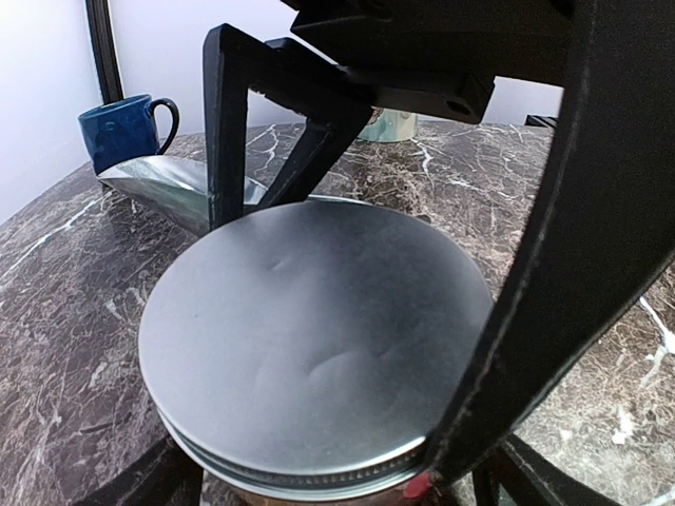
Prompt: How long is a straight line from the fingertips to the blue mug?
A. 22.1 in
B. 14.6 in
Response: B

